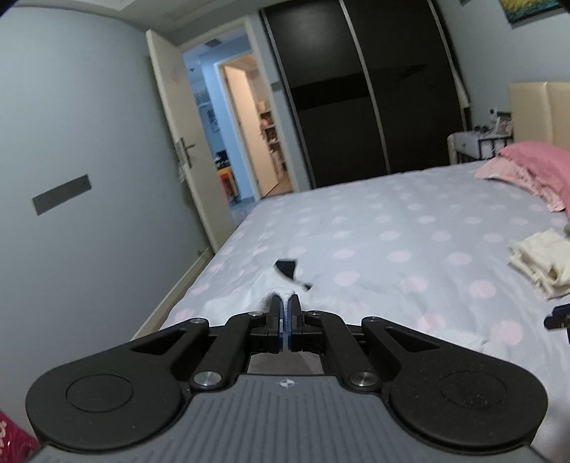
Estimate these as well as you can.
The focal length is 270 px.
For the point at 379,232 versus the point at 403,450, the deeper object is the point at 379,232.
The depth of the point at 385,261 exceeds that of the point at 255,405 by 0.67 metres.
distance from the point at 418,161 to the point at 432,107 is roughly 0.50 metres
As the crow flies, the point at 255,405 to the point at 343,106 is 2.24 metres.
